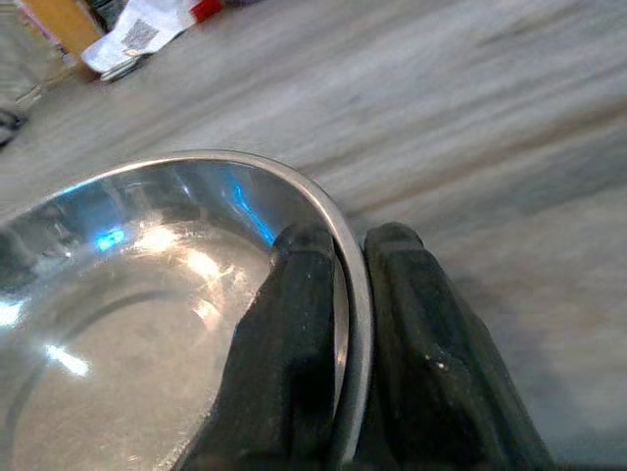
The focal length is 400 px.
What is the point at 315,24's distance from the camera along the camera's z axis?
0.290 meters

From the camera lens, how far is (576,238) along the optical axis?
10.0cm

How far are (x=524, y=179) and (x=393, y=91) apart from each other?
0.085m

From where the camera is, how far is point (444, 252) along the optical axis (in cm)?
11.2

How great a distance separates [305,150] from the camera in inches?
6.88

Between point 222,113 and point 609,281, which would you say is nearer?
point 609,281

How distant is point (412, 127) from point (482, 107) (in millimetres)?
26

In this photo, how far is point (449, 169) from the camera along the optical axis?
0.440 ft

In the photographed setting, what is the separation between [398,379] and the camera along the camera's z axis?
6.5 cm

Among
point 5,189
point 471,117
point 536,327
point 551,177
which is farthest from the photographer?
point 5,189

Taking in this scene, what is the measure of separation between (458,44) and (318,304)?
172mm

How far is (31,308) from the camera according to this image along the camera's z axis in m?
0.159

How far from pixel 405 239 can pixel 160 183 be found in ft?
0.359

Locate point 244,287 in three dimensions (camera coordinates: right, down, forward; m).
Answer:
(-0.024, 0.020, 0.139)

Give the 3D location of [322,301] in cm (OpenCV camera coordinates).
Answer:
(0.1, 1.2, 6.8)

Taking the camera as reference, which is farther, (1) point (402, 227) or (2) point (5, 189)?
(2) point (5, 189)

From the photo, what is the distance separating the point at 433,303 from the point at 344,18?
262mm

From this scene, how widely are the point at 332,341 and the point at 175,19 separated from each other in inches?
18.72

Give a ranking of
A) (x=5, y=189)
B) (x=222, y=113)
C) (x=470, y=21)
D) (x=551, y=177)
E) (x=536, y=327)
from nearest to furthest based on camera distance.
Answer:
1. (x=536, y=327)
2. (x=551, y=177)
3. (x=470, y=21)
4. (x=222, y=113)
5. (x=5, y=189)

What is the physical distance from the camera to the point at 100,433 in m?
0.118

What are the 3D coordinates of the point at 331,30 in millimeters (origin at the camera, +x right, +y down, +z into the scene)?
(12, -135, 268)

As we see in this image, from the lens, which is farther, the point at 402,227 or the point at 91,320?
the point at 91,320

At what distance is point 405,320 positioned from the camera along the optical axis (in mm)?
65
